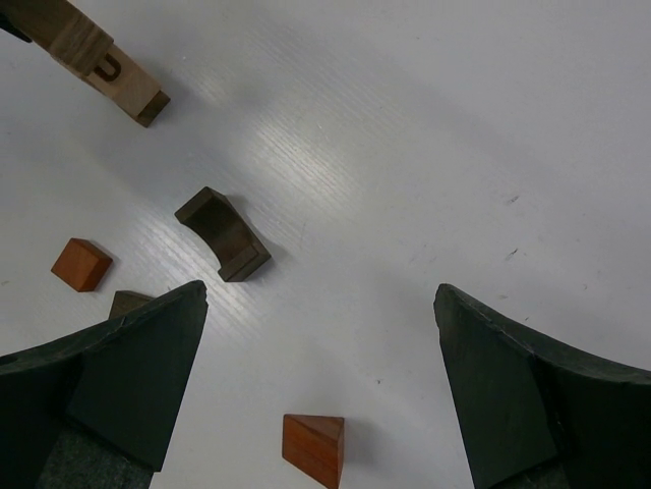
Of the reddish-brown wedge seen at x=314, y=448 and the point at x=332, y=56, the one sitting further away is the point at x=332, y=56.
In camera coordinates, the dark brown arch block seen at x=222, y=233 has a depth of 0.275 metres.
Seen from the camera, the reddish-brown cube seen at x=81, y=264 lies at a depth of 0.287 metres.
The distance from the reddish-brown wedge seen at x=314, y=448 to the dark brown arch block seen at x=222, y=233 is 0.150 metres.
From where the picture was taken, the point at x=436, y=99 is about 0.278 metres away.
